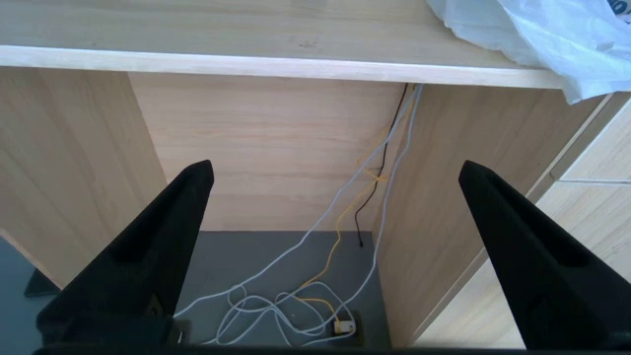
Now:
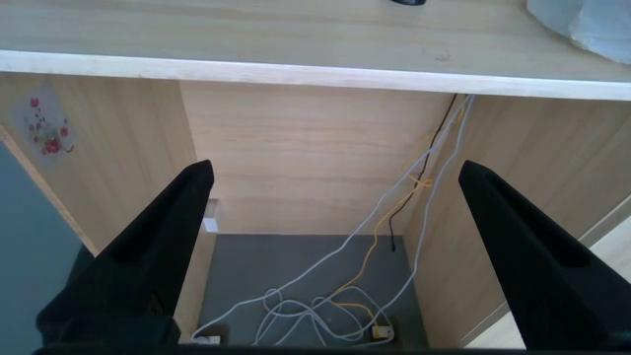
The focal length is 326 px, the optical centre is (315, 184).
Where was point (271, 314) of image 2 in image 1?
[234, 309]
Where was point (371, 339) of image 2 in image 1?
[332, 334]
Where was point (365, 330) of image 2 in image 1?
[326, 325]
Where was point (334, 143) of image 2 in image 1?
[291, 138]
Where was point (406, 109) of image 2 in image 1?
[359, 103]
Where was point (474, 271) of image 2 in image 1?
[424, 264]
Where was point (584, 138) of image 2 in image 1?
[504, 126]
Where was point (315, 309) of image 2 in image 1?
[278, 304]
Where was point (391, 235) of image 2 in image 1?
[358, 231]
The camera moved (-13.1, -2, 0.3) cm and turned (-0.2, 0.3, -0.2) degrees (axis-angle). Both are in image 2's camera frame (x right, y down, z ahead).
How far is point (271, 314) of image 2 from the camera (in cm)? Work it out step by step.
Same point in image 1: (234, 309)
Lens distortion: small
With the camera's turn undone = (234, 309) rotated by (0.2, -0.3, 0.2) degrees = (232, 308)
Parallax in x = 232 − 271 = -39 px
Pixels from centre = 232 − 315 = -83 px
Depth = (focal length × move right − pixels from centre × move ahead) ÷ parallax = (326 × (-13.1) − (-83) × 0.3) ÷ (-39) = (-4270.6 − (-24.9)) ÷ (-39) = -4245.7 ÷ (-39) = 108.9 cm
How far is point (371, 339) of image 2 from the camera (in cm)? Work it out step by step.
Same point in image 1: (332, 334)
Lens distortion: small
With the camera's turn undone = (332, 334) rotated by (0.2, -0.3, 0.2) degrees = (330, 333)
Parallax in x = 330 − 371 = -41 px
Pixels from centre = 330 − 315 = 15 px
Depth = (focal length × move right − pixels from centre × move ahead) ÷ parallax = (326 × (-13.1) − 15 × 0.3) ÷ (-41) = (-4270.6 − 4.5) ÷ (-41) = -4275.1 ÷ (-41) = 104.3 cm
